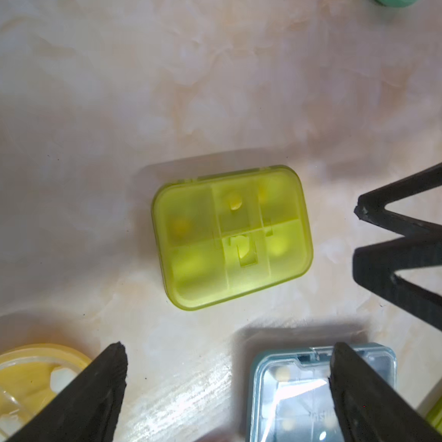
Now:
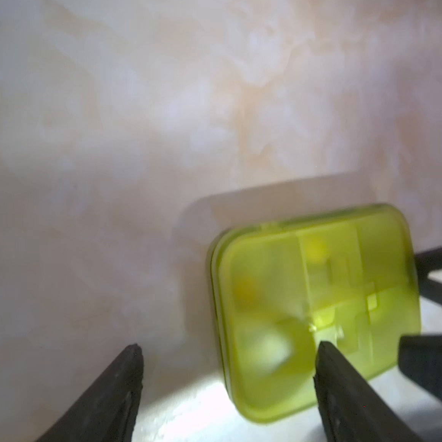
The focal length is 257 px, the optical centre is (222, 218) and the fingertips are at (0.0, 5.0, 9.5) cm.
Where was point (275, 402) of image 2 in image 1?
[199, 296]
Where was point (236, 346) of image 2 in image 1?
[170, 258]
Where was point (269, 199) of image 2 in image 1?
[199, 166]
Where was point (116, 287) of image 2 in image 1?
[89, 226]
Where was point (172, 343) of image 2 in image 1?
[130, 263]
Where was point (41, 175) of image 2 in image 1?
[35, 152]
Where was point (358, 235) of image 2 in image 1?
[258, 186]
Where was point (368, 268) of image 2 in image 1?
[266, 209]
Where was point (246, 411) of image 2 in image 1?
[178, 303]
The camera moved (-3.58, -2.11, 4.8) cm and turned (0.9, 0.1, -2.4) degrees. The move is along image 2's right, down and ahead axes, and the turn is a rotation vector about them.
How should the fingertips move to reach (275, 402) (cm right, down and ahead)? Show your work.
In image 1: (199, 296)
Lens distortion: small
Corrected for the turn = (199, 296) rotated by (-0.9, -0.1, 2.4) degrees = (195, 299)
Parallax in y = 299 - 402 = -103 px
Pixels from centre = 299 - 218 = 81 px
Depth = (focal length * move down - pixels from centre * move ahead) / parallax = (257 * (-2.11) - 81 * 4.8) / (-103) = (-542.27 - 388.8) / (-103) = -931.07 / (-103) = 9.0 cm
Right of the camera: about 1.8 cm
Down from the camera: about 6.1 cm
From the fingertips = (right, down, depth) - fingertips = (1.8, 6.1, 9.0) - (0.0, 5.0, 9.5) = (1.8, 1.1, -0.5) cm
Is that point where the fingertips would close? yes
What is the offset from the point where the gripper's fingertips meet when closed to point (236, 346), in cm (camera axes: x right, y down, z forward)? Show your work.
In image 1: (170, 258)
Lens distortion: small
Corrected for the turn = (170, 258) rotated by (-0.9, -0.1, 2.4) degrees = (168, 260)
Parallax in y = 260 - 346 = -86 px
Pixels from centre = 260 - 218 = 42 px
Depth = (focal length * move down - pixels from centre * move ahead) / parallax = (257 * (-2.11) - 42 * 4.8) / (-86) = (-542.27 - 201.6) / (-86) = -743.87 / (-86) = 8.6 cm
Right of the camera: about 0.5 cm
Down from the camera: about 4.1 cm
From the fingertips = (right, down, depth) - fingertips = (0.5, 4.1, 8.6) - (0.0, 5.0, 9.5) = (0.5, -0.9, -0.9) cm
Is that point where the fingertips would close? maybe
